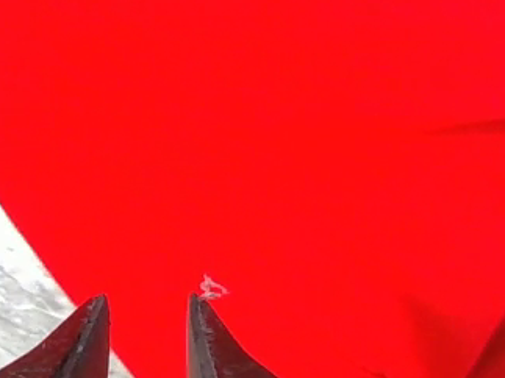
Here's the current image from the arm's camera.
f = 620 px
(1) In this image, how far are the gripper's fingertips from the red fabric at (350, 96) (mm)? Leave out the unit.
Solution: 135
